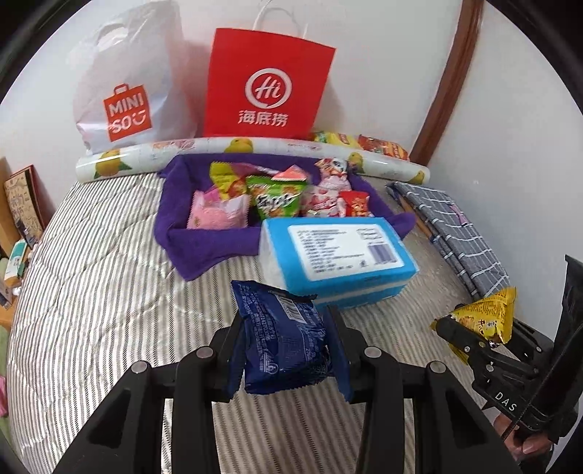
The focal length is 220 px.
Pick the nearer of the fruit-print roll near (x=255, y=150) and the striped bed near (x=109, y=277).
The striped bed, by the look of it.
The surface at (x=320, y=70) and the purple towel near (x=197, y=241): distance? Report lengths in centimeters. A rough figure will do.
The distance is about 39 cm.
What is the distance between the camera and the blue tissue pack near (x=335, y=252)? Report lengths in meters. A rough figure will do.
I'd estimate 0.20 m.
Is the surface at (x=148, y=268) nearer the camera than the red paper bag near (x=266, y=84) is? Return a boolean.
True
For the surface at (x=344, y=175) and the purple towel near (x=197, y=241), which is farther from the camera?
I'd go with the surface at (x=344, y=175).
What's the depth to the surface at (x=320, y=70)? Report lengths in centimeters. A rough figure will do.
Somewhere near 32 cm.
